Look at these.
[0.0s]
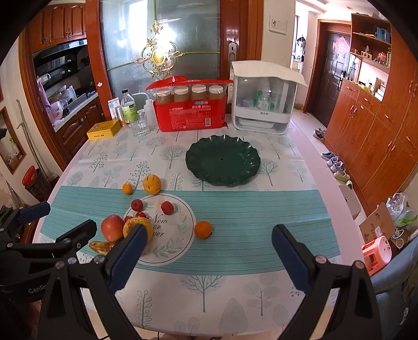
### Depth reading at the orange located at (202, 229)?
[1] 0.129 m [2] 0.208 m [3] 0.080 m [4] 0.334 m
[4]

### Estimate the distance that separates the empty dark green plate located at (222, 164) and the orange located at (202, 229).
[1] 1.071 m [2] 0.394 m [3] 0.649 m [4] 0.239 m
[4]

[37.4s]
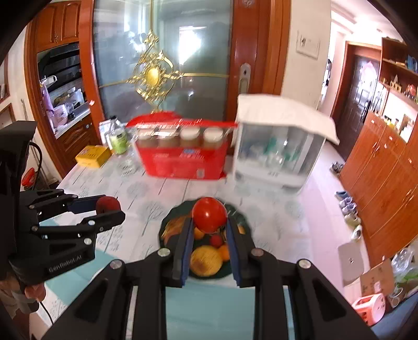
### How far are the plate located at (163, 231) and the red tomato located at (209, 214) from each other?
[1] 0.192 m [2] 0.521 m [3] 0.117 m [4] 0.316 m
[4]

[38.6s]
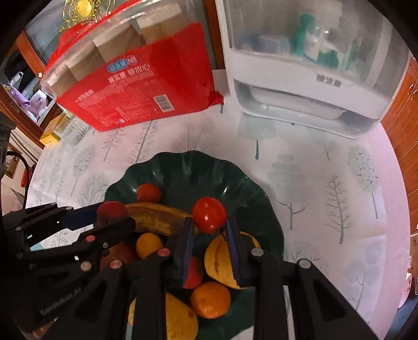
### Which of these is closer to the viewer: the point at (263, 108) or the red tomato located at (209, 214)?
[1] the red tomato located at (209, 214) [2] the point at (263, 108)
[1]

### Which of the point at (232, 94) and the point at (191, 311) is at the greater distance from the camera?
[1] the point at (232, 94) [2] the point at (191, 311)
[1]

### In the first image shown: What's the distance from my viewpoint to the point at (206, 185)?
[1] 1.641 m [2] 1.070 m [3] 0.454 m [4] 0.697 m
[3]

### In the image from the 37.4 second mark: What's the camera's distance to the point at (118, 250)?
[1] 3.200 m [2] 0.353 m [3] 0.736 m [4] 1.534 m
[2]

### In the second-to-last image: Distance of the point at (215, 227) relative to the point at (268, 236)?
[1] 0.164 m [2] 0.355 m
[2]

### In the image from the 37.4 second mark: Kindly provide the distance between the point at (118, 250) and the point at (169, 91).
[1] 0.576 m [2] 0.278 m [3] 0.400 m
[1]

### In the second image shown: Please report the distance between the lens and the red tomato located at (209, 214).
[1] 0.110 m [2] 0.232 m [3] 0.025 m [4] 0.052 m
[1]

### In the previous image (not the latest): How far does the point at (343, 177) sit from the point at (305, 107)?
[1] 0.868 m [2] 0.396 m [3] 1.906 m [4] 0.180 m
[3]

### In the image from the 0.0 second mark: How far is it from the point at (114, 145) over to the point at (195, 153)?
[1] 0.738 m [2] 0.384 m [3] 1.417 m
[2]

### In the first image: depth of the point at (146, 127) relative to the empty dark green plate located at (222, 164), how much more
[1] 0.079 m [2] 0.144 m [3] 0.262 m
[2]

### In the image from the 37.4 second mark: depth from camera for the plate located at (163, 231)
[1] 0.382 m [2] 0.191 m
[1]

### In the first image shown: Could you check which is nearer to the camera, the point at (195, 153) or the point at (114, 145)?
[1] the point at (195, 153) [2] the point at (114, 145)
[1]

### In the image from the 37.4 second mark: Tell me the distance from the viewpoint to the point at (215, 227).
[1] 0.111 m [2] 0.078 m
[1]

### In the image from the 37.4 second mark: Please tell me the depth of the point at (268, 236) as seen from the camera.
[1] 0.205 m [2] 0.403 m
[2]

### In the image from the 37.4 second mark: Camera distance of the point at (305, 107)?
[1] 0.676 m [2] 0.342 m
[2]

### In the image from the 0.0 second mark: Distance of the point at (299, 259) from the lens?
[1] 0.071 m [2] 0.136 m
[1]

